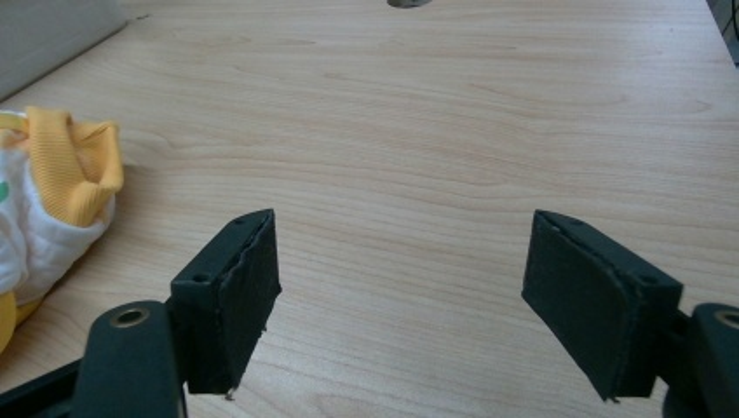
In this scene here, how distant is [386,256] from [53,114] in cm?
20.3

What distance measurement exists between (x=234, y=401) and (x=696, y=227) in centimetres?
21.3

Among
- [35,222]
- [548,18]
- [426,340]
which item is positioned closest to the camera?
[426,340]

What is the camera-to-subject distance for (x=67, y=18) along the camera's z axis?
386 millimetres

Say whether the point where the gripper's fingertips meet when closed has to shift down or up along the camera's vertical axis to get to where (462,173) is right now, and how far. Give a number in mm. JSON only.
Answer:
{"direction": "up", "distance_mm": 26}

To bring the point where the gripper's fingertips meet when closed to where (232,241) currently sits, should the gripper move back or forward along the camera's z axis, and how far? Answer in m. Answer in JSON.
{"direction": "back", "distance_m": 0.032}

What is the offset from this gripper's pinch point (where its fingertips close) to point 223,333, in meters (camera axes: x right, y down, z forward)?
(-0.035, 0.016, -0.044)

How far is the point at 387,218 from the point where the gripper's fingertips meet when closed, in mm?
85

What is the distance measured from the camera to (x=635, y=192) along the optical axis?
0.19 meters

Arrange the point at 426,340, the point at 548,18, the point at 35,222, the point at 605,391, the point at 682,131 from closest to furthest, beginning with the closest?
the point at 605,391 → the point at 426,340 → the point at 35,222 → the point at 682,131 → the point at 548,18

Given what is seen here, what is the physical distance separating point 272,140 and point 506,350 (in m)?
0.19

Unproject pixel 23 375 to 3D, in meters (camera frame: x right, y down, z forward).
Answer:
(-0.153, 0.074, 0.167)

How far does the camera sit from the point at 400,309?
16.3cm

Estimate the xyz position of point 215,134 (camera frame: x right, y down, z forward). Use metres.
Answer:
(-0.110, -0.053, 0.271)

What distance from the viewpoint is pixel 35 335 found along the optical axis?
0.18 m

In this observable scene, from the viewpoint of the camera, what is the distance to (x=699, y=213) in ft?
0.57

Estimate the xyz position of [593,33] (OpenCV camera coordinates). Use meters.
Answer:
(0.175, -0.136, 0.293)

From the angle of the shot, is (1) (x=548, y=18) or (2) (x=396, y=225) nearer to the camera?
(2) (x=396, y=225)

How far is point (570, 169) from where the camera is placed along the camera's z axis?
0.666 ft

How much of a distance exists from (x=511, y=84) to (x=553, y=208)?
0.377ft

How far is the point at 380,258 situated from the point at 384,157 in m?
0.07

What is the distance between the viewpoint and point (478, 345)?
0.488 ft

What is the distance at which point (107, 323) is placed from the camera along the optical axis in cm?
6.2

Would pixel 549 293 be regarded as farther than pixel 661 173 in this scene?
No

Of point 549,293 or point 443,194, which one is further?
point 443,194

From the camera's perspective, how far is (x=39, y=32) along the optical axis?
0.37 meters
